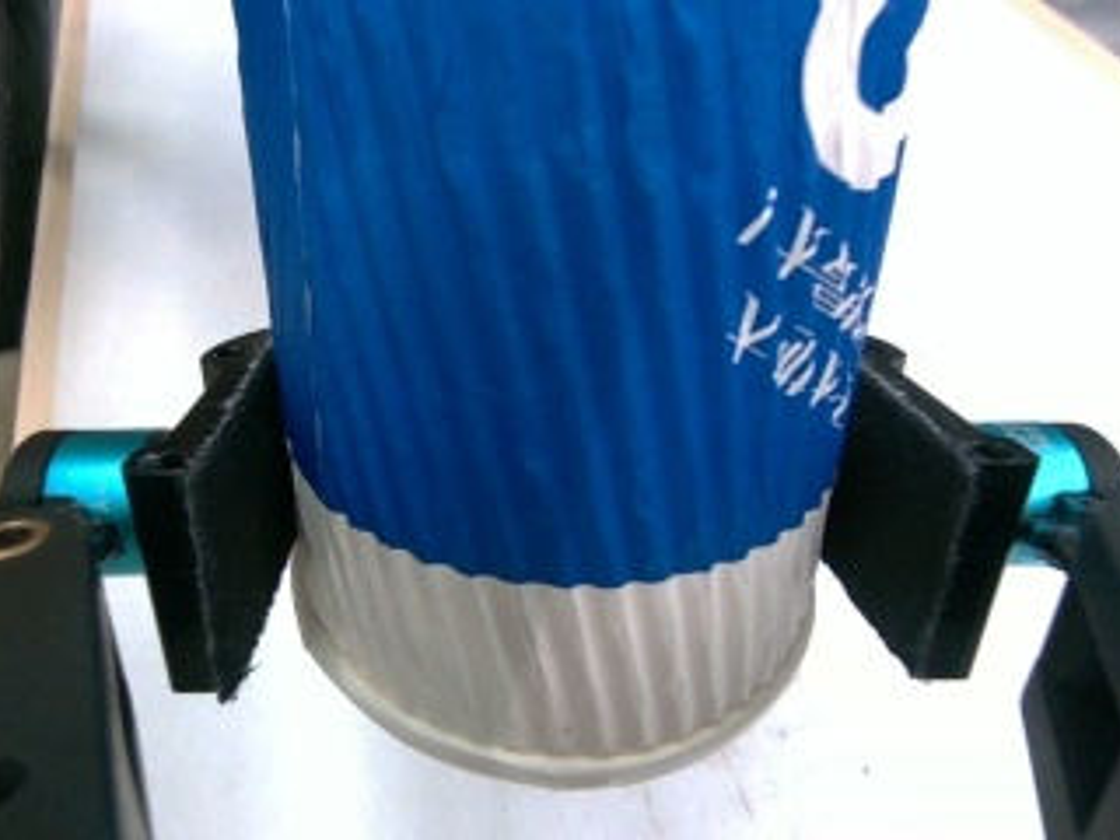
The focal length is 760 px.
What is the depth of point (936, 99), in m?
0.375
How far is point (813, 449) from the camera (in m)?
0.079
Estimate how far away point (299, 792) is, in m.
0.177
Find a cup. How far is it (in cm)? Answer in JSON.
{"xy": [565, 295], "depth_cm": 6.3}
